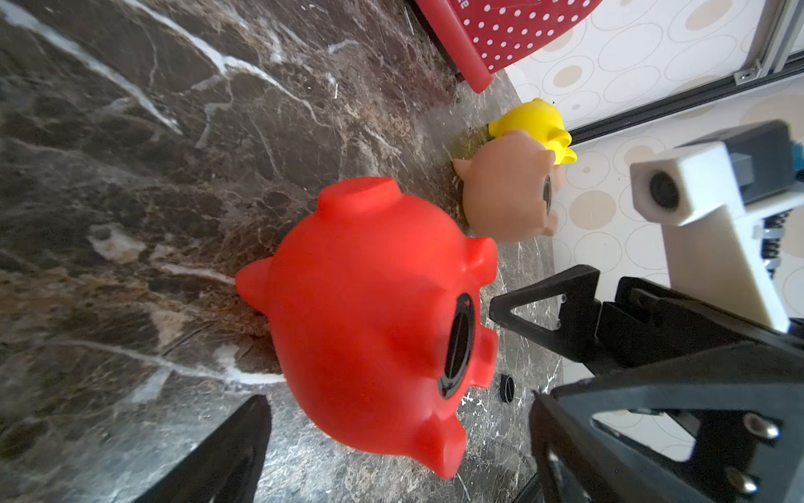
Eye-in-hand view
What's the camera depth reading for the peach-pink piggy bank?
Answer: Approximately 0.297 m
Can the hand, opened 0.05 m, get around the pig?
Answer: No
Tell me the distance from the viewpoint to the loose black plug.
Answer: Approximately 0.386 m
